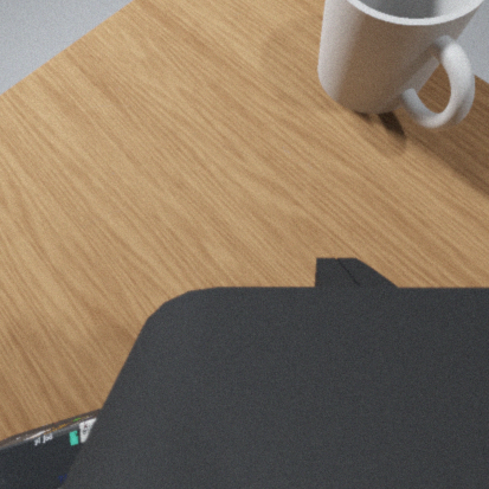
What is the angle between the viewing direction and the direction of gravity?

Roughly 14 degrees

